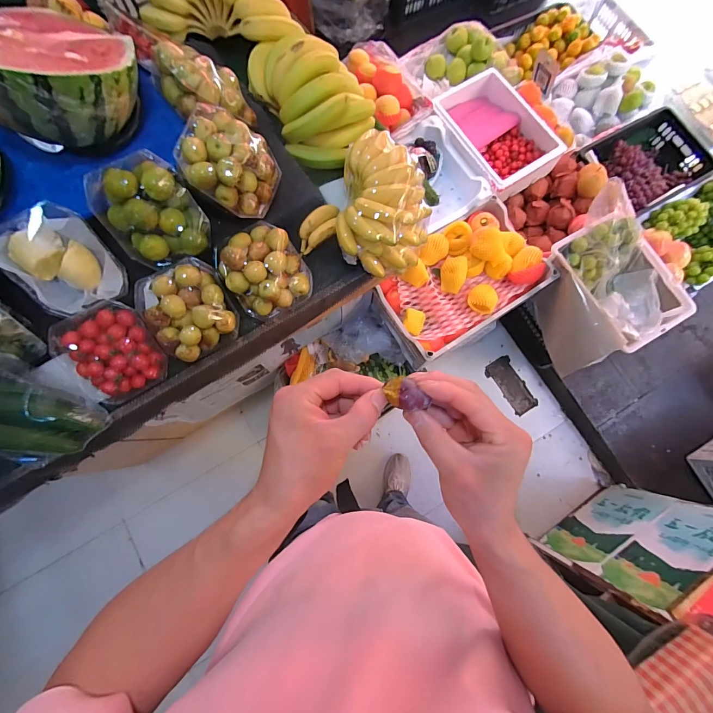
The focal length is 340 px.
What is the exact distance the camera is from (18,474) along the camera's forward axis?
61.8cm

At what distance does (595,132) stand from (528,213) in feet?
2.049

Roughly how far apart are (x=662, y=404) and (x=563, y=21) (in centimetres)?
182.9

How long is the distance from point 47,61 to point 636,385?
6.667 ft

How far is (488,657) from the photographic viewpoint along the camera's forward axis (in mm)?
300

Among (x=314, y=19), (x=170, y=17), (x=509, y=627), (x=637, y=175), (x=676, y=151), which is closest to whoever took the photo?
(x=509, y=627)

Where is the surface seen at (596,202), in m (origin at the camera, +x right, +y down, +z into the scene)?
(0.745, -0.477, 1.066)

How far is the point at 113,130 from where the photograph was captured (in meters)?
0.529

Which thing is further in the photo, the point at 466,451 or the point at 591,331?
the point at 591,331

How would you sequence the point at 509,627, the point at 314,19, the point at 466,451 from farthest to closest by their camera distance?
the point at 314,19 → the point at 509,627 → the point at 466,451

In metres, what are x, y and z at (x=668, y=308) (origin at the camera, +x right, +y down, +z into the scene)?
(1.011, -0.154, 1.113)

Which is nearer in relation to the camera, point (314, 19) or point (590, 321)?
point (590, 321)

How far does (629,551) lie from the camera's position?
1.082 meters

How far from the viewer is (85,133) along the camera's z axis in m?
0.494

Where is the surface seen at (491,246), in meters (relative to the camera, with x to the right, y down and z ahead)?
(0.425, -0.346, 1.084)

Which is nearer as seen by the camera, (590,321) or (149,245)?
(149,245)

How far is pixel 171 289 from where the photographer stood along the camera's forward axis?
0.567 metres

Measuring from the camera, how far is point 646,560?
1.015 meters

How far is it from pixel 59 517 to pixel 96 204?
1578mm

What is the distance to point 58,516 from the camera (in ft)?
4.801

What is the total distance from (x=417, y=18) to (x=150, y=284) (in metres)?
2.303

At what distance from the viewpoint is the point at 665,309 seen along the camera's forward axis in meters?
1.107

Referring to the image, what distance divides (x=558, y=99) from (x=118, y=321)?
1925 mm
